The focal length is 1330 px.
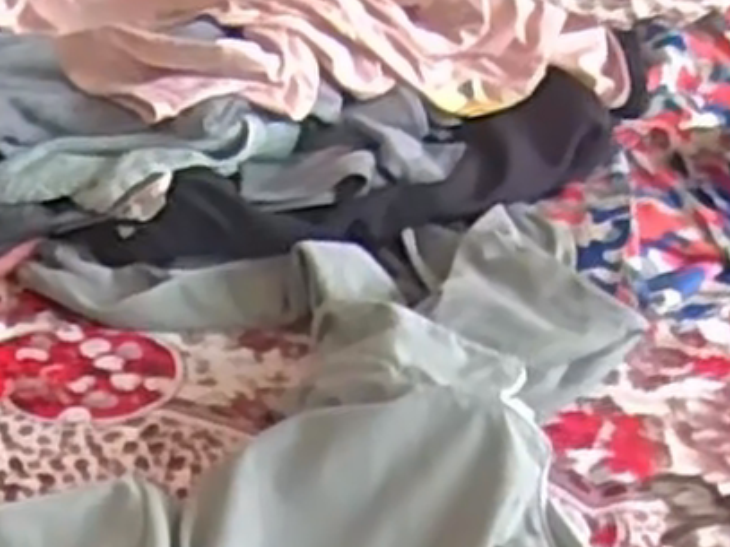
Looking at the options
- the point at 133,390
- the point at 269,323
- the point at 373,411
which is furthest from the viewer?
the point at 269,323

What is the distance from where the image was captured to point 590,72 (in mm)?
1054

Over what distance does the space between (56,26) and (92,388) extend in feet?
1.151

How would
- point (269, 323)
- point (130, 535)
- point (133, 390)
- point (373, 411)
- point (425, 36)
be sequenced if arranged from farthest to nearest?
point (425, 36) → point (269, 323) → point (133, 390) → point (373, 411) → point (130, 535)

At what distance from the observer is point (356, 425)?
64.8 centimetres

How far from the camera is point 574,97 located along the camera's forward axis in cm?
100.0

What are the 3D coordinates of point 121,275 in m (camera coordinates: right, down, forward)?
(-0.151, 0.001, 0.820)

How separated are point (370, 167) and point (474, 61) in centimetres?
18.1

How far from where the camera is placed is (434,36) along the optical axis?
1.000 meters

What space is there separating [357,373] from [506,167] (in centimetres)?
30.4

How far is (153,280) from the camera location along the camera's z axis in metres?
0.817

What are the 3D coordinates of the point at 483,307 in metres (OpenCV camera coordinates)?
(0.066, 0.019, 0.754)

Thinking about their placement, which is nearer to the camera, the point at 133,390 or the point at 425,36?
the point at 133,390

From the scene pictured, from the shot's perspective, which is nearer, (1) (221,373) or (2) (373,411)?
(2) (373,411)

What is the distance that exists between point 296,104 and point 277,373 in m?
0.203

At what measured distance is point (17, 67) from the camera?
0.846 metres

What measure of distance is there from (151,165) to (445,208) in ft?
0.634

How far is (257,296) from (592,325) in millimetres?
202

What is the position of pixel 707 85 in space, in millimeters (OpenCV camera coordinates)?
(289, -160, 1149)

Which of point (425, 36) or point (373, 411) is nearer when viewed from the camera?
point (373, 411)

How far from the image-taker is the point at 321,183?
87.0 centimetres

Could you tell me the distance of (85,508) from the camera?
0.613m

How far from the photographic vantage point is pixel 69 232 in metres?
0.840
